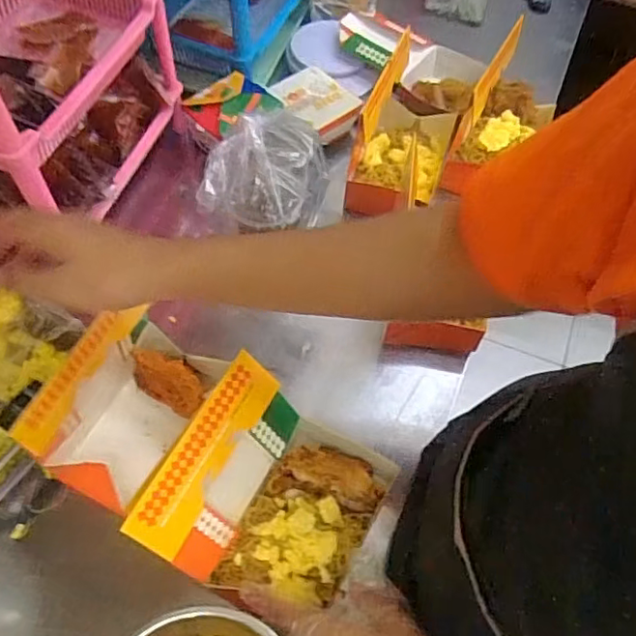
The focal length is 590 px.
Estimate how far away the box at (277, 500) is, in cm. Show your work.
Edges: (139, 491), (389, 491)
Real size: about 22.3 cm
Apparent size = 389 - 139 = 250 px
Distance = focal length * real size / apparent size = 590 * 22.3 / 250 = 52.6 cm
